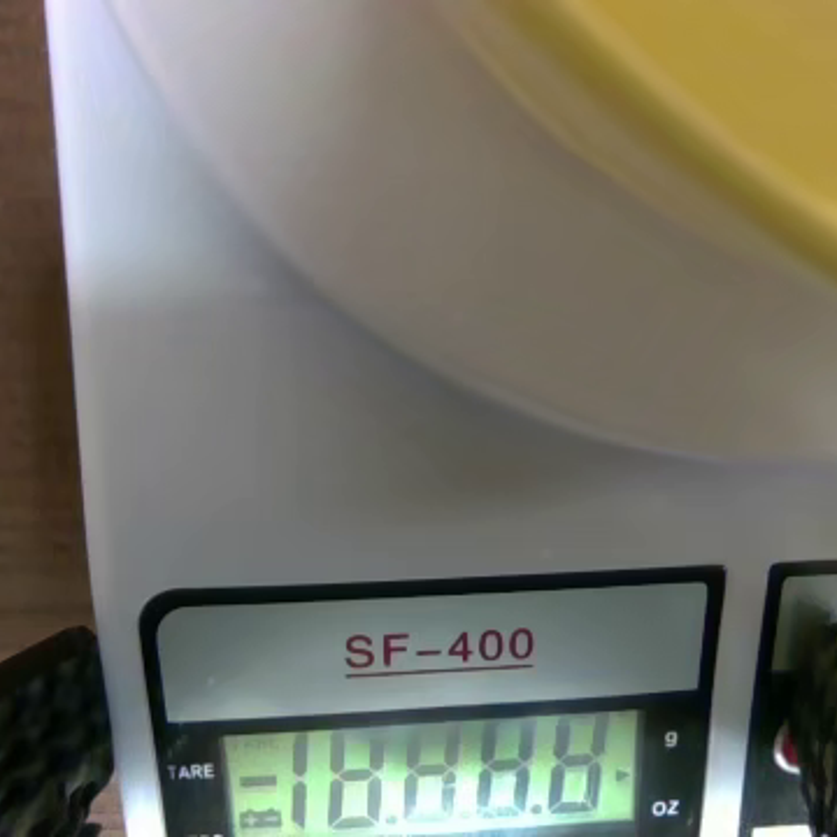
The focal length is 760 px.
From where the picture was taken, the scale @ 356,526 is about 84mm away.
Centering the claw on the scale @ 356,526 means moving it 12mm to the left and 24mm up.
